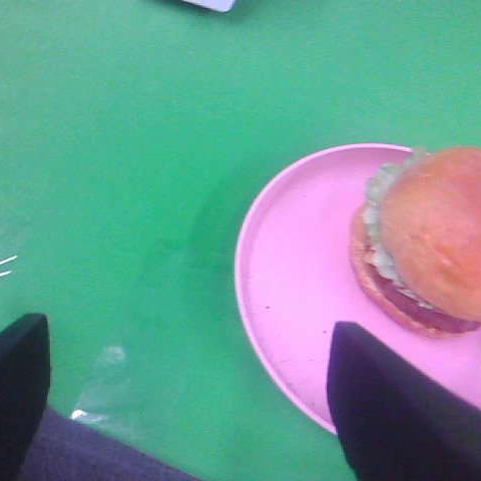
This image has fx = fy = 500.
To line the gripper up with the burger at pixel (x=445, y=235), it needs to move 12.8 cm right.
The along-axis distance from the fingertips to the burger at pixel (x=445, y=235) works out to 13.0 cm.
